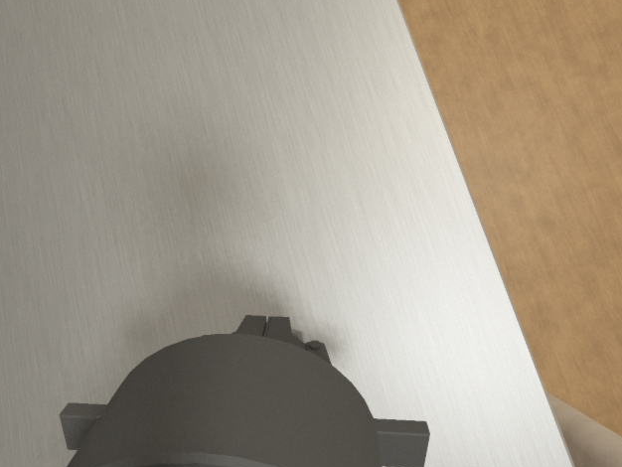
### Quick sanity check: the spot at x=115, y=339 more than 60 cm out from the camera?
No

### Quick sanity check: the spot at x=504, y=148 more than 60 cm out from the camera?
Yes

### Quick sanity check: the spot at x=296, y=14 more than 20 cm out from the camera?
Yes

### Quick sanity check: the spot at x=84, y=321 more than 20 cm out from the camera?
Yes

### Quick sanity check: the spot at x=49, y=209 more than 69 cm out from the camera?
No

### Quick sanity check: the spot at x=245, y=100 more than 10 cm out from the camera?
Yes

